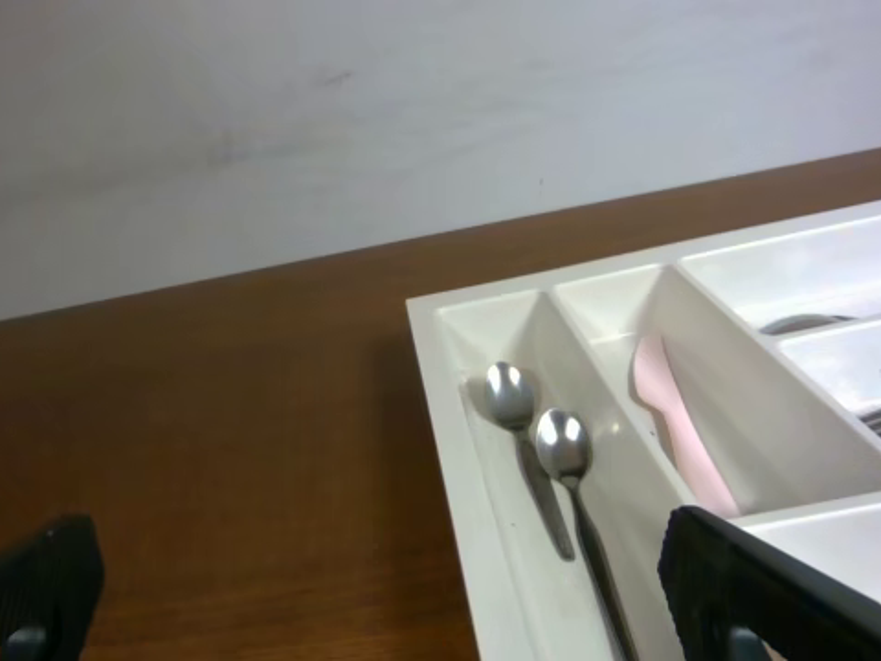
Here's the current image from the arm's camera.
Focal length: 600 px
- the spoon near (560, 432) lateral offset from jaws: Right 0.091 m.
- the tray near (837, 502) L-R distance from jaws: Right 0.171 m.
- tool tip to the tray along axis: 0.101 m.
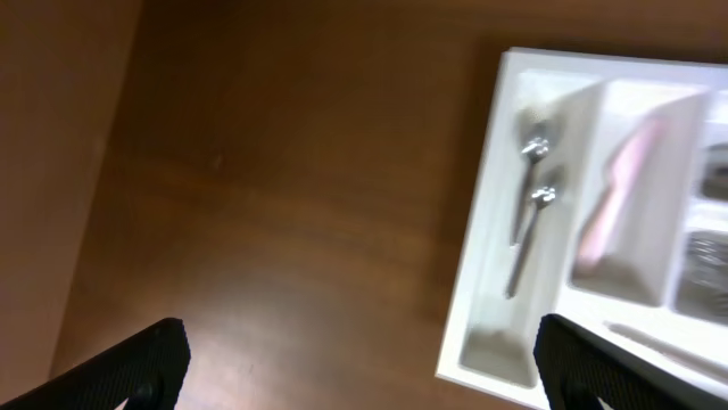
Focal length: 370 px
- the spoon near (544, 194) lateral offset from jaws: Right 0.187 m.
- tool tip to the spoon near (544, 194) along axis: 0.281 m.
